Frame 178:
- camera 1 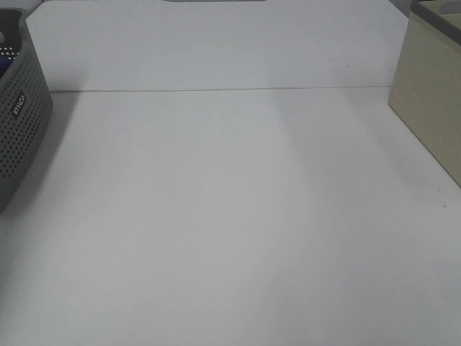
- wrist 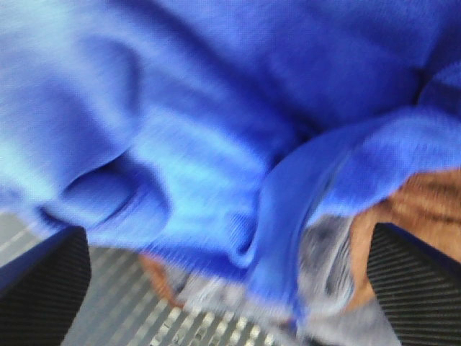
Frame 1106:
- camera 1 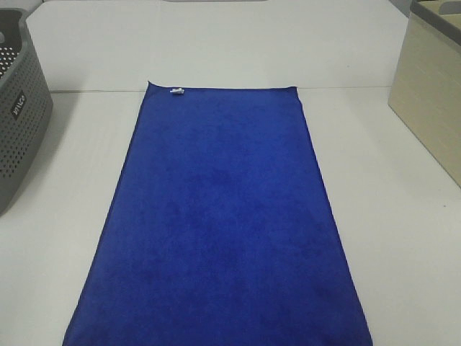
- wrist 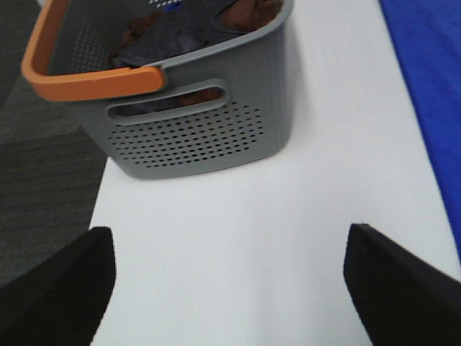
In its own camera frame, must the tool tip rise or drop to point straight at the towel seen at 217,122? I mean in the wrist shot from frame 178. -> up
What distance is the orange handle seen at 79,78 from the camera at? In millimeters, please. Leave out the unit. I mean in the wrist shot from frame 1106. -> 309
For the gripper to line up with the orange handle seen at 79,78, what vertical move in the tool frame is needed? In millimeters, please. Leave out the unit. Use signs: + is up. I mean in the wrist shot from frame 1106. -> +26
